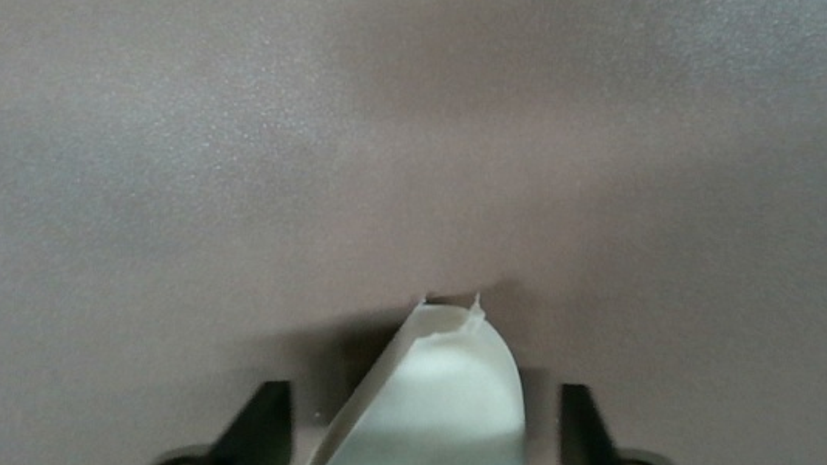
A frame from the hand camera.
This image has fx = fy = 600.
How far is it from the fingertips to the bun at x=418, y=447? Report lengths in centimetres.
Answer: 3.1
